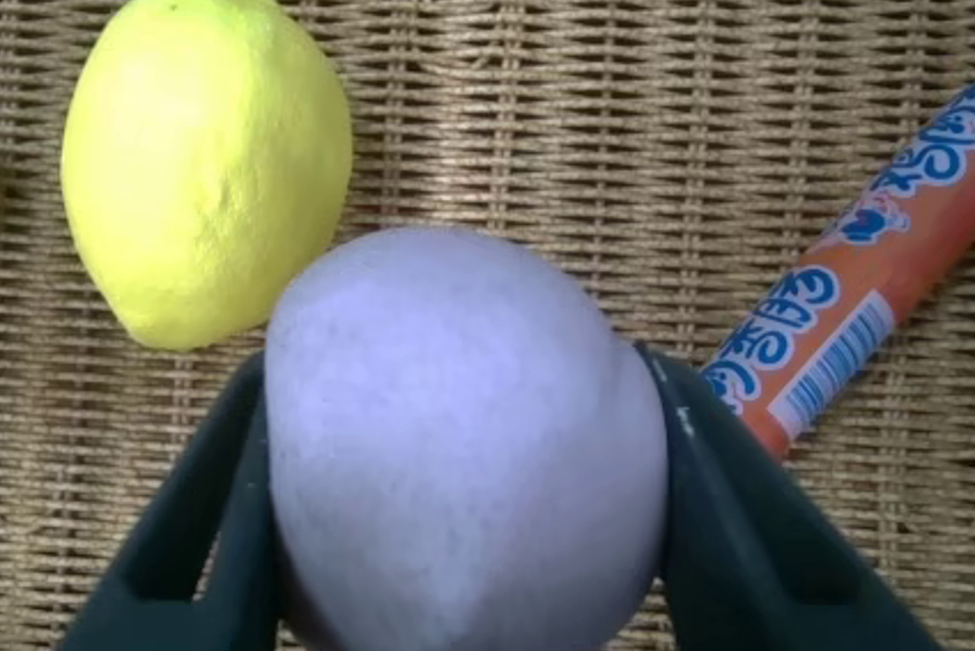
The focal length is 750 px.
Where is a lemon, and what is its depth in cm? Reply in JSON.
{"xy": [205, 166], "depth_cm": 15.7}
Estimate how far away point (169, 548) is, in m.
0.093
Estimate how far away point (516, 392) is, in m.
0.095
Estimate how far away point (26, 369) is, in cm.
21.4
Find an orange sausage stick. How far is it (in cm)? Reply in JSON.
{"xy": [886, 254], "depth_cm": 18.3}
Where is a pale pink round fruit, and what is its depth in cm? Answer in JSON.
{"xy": [461, 486], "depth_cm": 9.1}
